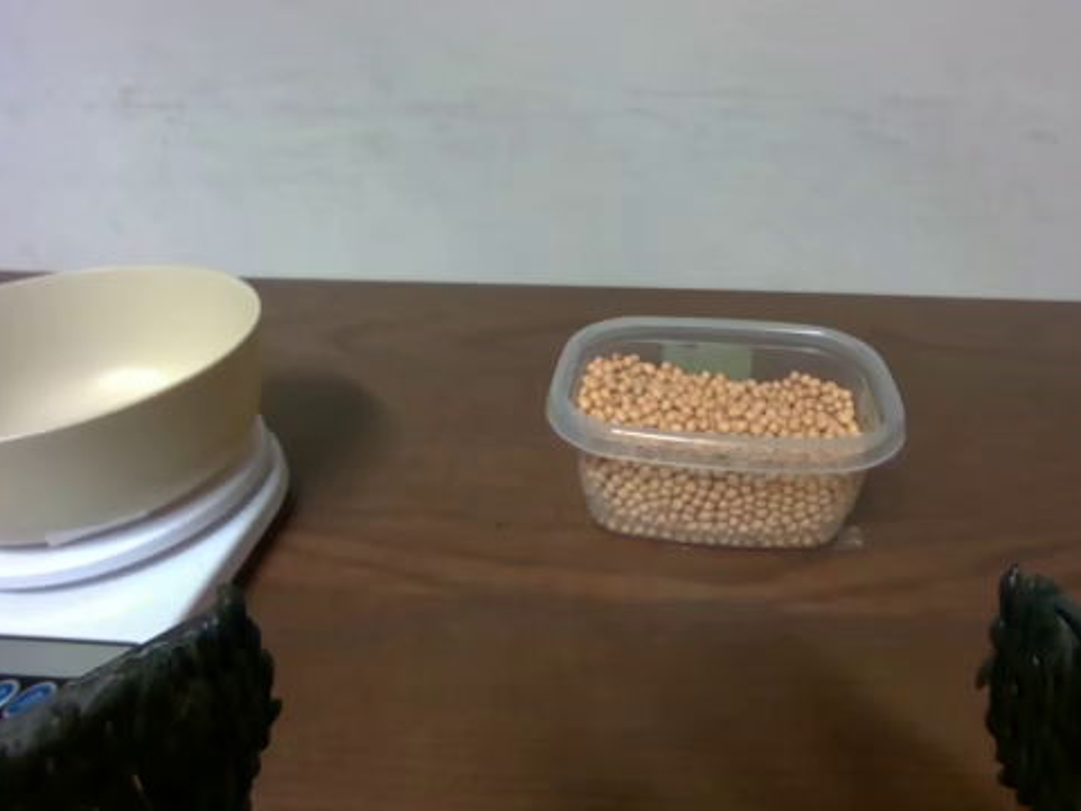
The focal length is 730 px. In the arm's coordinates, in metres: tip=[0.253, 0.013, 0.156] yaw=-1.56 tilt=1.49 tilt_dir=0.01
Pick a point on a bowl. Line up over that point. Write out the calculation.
Bowl: at (84, 372)
Spot straight below the gripper: below the picture
Offset right in the picture ~ -0.276 m
Offset up in the picture ~ 0.265 m
Picture right, in the arm's axes = (cos(yaw), sin(yaw)) = (cos(-1.56), sin(-1.56)) = (0.011, -1.000)
Picture up, in the arm's axes = (-sin(yaw), cos(yaw)) = (1.000, 0.011)
Move = offset right * picture right + offset up * picture up = -0.276 * (0.011, -1.000) + 0.265 * (1.000, 0.011) = (0.262, 0.279) m
Goal = tip + move = (0.253, 0.013) + (0.262, 0.279) = (0.515, 0.292) m
Length of the move = sqrt(0.262**2 + 0.279**2) = 0.383 m
Lined up already (within 0.02 m)? 0.383 >= 0.02, so no
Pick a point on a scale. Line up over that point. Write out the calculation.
Scale: at (23, 616)
Spot straight below the gripper: below the picture
Offset right in the picture ~ -0.233 m
Offset up in the picture ~ 0.138 m
Picture right, in the arm's axes = (cos(yaw), sin(yaw)) = (cos(-1.56), sin(-1.56)) = (0.011, -1.000)
Picture up, in the arm's axes = (-sin(yaw), cos(yaw)) = (1.000, 0.011)
Move = offset right * picture right + offset up * picture up = -0.233 * (0.011, -1.000) + 0.138 * (1.000, 0.011) = (0.135, 0.235) m
Goal = tip + move = (0.253, 0.013) + (0.135, 0.235) = (0.388, 0.248) m
Length of the move = sqrt(0.135**2 + 0.235**2) = 0.271 m
Lined up already (within 0.02 m)? 0.271 >= 0.02, so no
